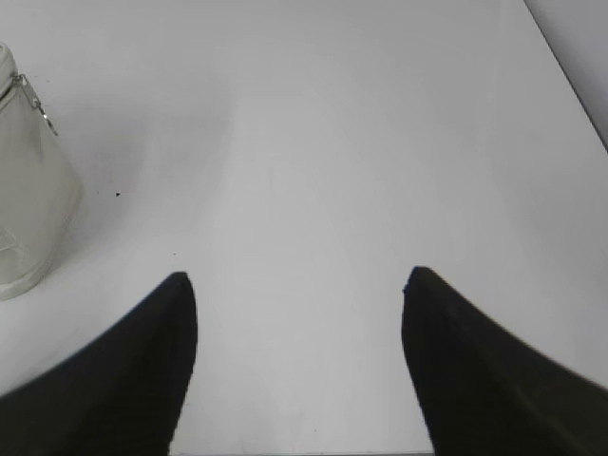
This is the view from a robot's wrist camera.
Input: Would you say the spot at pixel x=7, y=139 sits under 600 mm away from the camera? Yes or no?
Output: yes
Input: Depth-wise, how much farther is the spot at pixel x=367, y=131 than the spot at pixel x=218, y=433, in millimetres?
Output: 166
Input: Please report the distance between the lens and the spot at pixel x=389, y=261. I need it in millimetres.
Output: 387
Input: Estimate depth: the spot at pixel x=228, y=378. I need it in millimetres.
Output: 334
